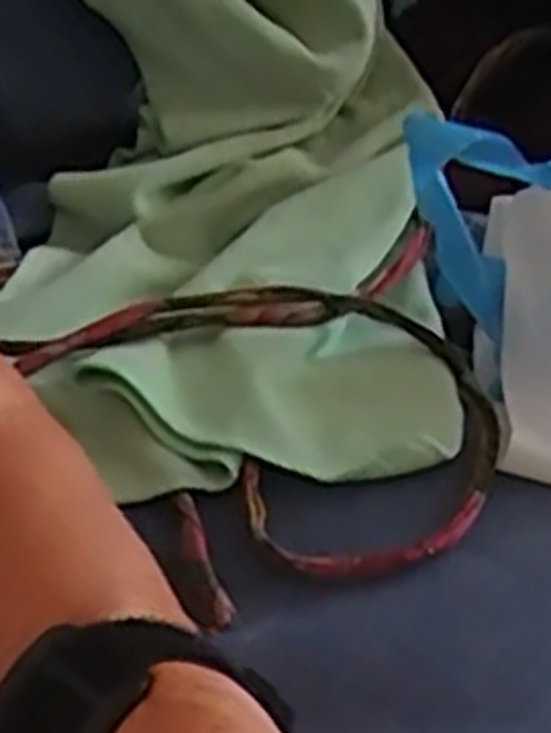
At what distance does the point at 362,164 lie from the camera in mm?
641

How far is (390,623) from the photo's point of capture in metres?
0.42

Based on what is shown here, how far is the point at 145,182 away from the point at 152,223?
0.02 m

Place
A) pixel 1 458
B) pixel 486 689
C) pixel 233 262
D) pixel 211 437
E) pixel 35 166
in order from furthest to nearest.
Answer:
pixel 35 166
pixel 233 262
pixel 211 437
pixel 486 689
pixel 1 458

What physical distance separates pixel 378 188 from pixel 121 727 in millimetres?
433

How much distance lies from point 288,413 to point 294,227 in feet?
0.49

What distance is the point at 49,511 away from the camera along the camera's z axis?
12.05 inches

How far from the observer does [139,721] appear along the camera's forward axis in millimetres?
234

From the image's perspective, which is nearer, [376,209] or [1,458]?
[1,458]

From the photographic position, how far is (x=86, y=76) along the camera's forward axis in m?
0.69

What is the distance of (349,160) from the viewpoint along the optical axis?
65.4 cm

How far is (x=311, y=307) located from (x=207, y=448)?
101 mm

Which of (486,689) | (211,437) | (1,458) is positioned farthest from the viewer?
(211,437)

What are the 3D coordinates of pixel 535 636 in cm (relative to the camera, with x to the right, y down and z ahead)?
(9.3, 9.6, 42.0)

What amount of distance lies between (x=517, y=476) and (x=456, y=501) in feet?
0.10

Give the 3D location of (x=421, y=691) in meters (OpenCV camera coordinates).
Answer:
(0.050, 0.112, 0.410)

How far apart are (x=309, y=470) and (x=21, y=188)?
268 mm

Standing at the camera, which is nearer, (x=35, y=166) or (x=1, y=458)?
(x=1, y=458)

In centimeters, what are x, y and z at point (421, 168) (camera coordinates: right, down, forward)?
(6.6, -8.9, 53.4)

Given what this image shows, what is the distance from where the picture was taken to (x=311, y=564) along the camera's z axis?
0.44m

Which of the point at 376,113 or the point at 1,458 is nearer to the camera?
the point at 1,458

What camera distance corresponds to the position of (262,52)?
2.171 ft

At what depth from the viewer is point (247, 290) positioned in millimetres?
552
